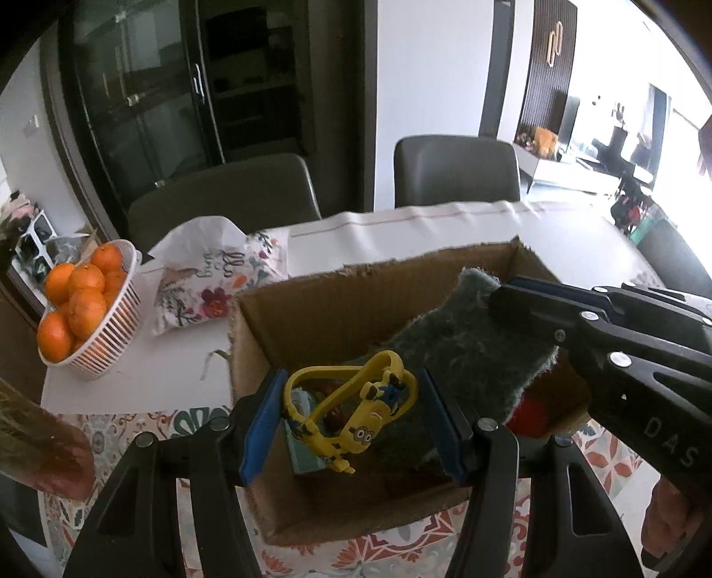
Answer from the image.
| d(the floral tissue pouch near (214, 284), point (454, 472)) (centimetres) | 31.2 |
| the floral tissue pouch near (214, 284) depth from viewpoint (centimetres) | 29.8 |
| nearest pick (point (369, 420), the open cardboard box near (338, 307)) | point (369, 420) |
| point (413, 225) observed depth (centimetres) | 45.0 |
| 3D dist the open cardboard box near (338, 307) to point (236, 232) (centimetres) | 17.1 |
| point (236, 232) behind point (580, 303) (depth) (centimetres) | 20.2 |
